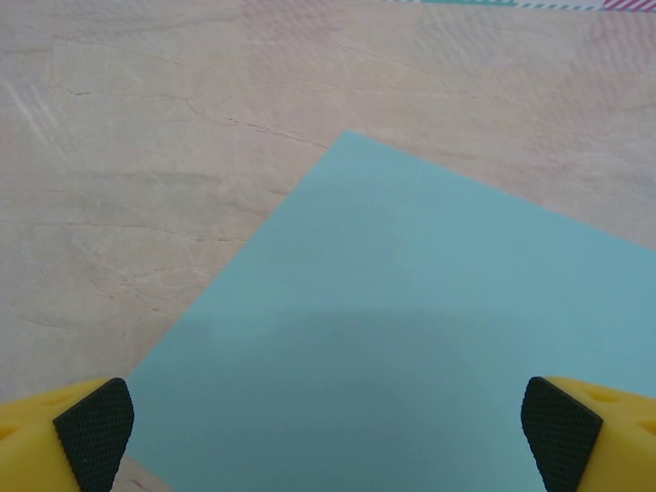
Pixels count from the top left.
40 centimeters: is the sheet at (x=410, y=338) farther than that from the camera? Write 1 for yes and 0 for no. 0
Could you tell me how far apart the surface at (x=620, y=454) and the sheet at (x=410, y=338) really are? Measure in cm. 9.7 centimeters
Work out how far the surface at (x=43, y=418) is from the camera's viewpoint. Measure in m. 0.070 meters
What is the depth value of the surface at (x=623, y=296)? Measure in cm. 17.6 centimeters
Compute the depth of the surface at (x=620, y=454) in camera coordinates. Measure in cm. 6.4 centimeters
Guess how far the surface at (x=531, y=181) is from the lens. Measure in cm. 21.7 centimeters
